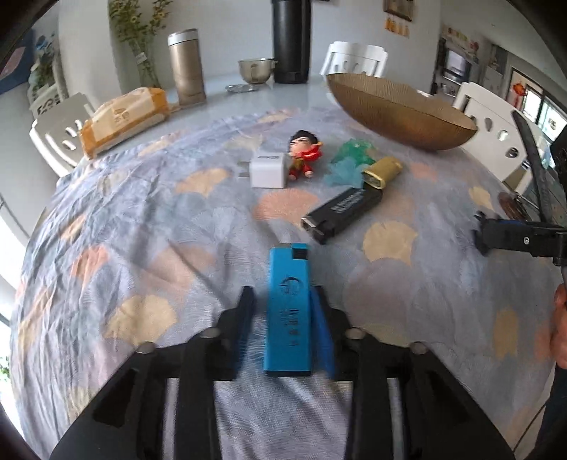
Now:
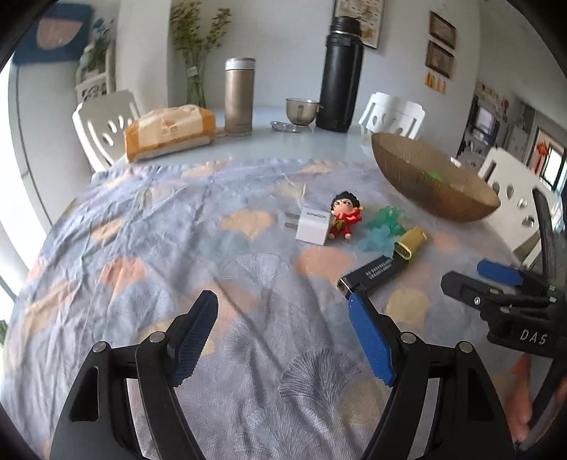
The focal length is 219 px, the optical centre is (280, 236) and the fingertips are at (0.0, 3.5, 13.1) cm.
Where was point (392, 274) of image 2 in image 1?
[364, 207]
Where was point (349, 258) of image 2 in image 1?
[313, 195]
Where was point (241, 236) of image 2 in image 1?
[195, 196]
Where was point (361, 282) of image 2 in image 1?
[328, 218]
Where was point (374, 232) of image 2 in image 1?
[339, 166]
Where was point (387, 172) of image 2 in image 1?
[349, 108]
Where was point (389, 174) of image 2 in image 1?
[351, 110]
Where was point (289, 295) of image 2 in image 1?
[248, 245]
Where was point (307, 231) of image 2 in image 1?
[262, 175]
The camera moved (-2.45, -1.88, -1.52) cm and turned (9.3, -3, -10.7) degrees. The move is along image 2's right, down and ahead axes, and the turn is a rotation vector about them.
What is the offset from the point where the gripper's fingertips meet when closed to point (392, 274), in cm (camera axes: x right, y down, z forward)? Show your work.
Match in image 1: (364, 207)
Lens distortion: too large to triangulate
Depth by eye ~ 17.7 cm
Right of the camera ~ 10.1 cm
Down from the camera ~ 3.4 cm
Offset = (right, down, depth) - fingertips = (10.1, 3.4, 17.7) - (0.0, 3.5, 13.1) = (10.1, -0.1, 4.6) cm
Would the fingertips close on that exact spot? no
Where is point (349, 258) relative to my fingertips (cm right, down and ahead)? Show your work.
Match in image 1: (313, 195)
Lens distortion: too large to triangulate
Depth by eye ~ 20.3 cm
Right of the camera ~ 6.7 cm
Down from the camera ~ 2.1 cm
Offset = (right, down, depth) - fingertips = (6.7, 2.1, 20.3) - (0.0, 3.5, 13.1) = (6.7, -1.4, 7.2) cm
Would the fingertips close on that exact spot? no
